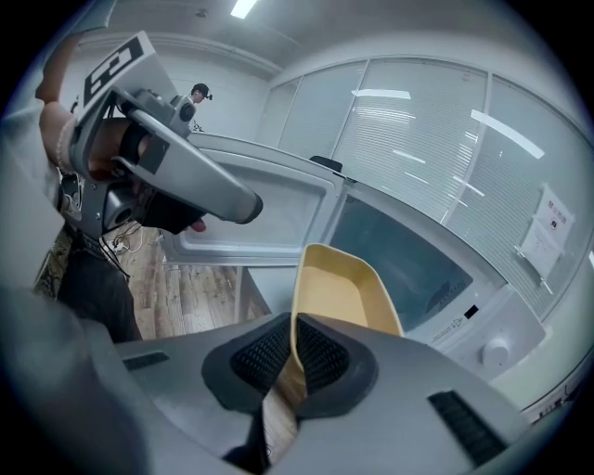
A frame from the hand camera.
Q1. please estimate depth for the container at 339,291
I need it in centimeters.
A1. That's 17.8 centimetres.

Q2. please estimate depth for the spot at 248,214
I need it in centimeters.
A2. That's 8.5 centimetres.

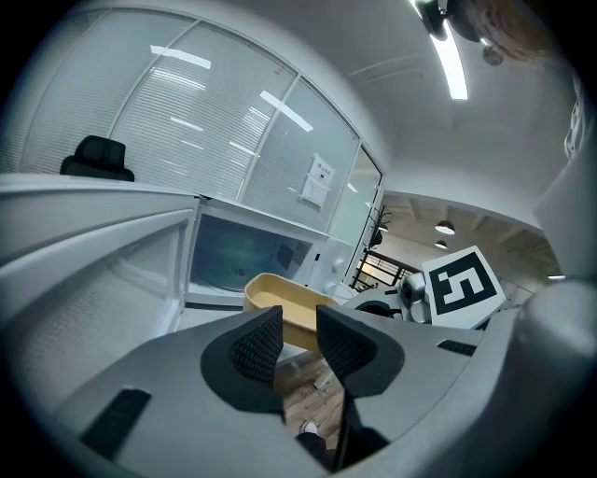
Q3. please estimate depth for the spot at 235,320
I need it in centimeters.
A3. That's 7.7 centimetres.

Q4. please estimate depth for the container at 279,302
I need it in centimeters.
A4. That's 25.7 centimetres.

